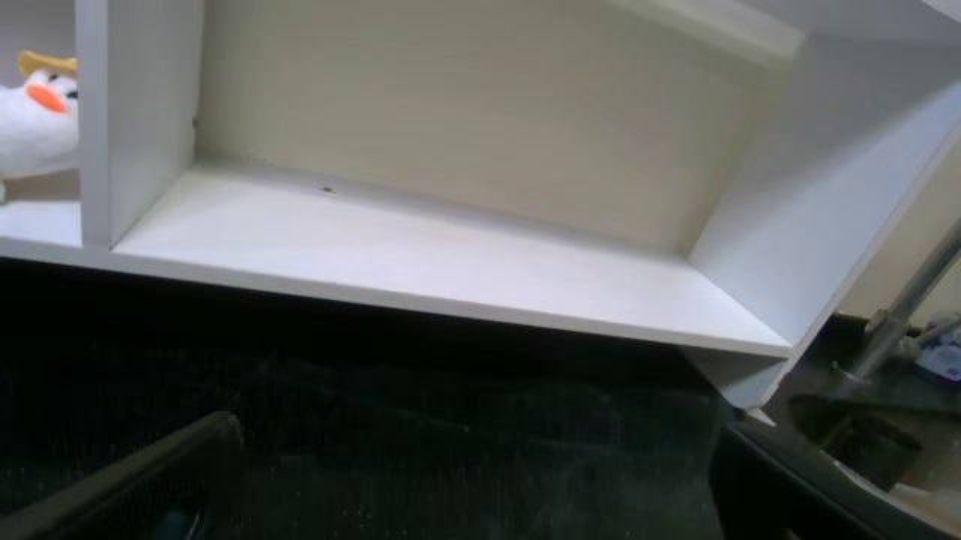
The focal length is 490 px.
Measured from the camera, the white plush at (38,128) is 10.1 inches away.
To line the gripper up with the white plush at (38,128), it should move 9.3 inches left and 0.8 inches up.
